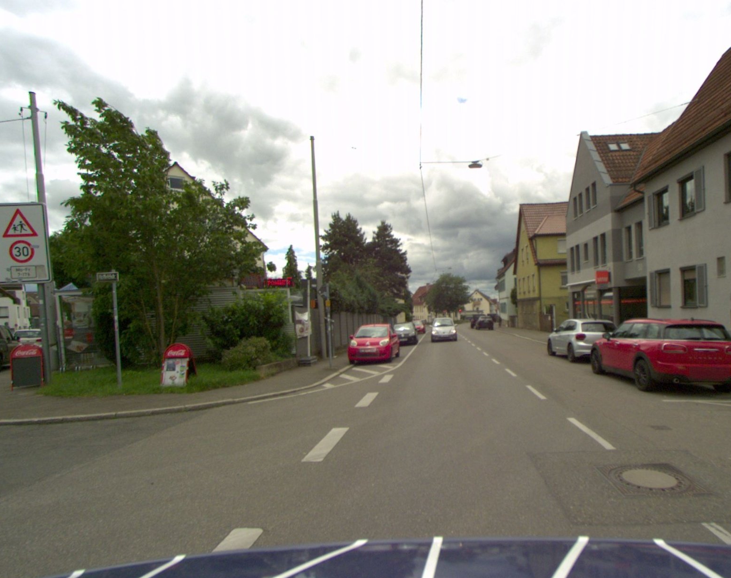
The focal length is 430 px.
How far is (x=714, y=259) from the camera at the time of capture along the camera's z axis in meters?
11.9

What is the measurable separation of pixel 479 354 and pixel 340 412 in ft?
33.6

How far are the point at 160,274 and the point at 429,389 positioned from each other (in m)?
8.01

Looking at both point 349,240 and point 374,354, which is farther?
point 349,240

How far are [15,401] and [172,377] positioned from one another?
3412mm

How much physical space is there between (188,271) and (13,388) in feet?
18.1

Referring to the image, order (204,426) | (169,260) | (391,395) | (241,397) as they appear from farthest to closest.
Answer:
(169,260), (241,397), (391,395), (204,426)

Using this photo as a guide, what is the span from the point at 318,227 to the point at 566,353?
11.1 meters

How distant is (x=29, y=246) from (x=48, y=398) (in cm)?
400

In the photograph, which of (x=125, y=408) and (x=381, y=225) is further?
(x=381, y=225)

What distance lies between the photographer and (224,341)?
47.0 ft

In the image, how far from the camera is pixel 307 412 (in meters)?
8.25

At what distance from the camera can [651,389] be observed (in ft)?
23.9

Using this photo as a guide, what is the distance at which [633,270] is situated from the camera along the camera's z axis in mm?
18697

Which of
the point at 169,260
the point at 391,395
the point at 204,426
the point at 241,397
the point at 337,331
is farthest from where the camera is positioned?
the point at 337,331

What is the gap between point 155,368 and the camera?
12805 mm

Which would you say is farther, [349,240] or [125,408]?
[349,240]

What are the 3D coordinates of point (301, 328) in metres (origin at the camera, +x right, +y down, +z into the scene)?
(-2.16, 1.50, 16.37)

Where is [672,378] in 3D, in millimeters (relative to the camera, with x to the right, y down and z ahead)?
(5531, 1586, 6792)

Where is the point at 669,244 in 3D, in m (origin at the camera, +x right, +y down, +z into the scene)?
(11.39, -1.69, 14.49)

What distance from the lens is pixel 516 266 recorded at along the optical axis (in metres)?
44.7

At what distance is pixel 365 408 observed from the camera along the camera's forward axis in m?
8.23

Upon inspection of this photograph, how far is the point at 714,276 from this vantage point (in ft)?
39.1
